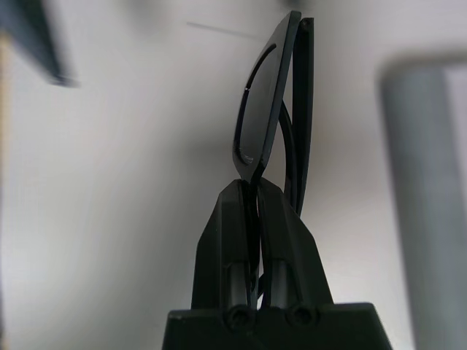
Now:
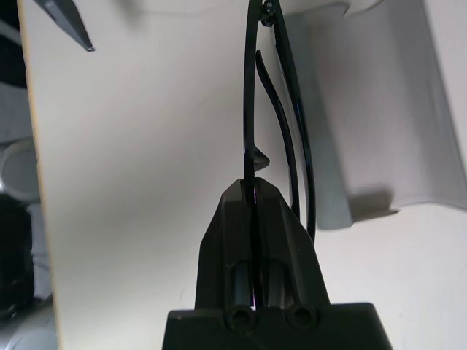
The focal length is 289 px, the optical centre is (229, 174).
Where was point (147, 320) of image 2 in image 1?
out of view
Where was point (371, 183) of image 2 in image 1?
out of view
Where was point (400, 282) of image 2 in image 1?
out of view
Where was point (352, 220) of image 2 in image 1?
out of view
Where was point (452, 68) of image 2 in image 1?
out of view
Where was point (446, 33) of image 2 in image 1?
out of view
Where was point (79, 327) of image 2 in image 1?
out of view
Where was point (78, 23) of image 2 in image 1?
moved
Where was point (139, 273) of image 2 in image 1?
out of view
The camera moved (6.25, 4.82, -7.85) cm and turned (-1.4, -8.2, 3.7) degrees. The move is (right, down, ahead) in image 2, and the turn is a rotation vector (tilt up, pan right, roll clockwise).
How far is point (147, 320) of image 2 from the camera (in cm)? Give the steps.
Match in image 1: out of view, so can't triangulate
Depth by eye ≈ 23.5 cm
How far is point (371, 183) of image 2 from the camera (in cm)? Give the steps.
Match in image 1: out of view, so can't triangulate
Depth by eye ≈ 21.2 cm
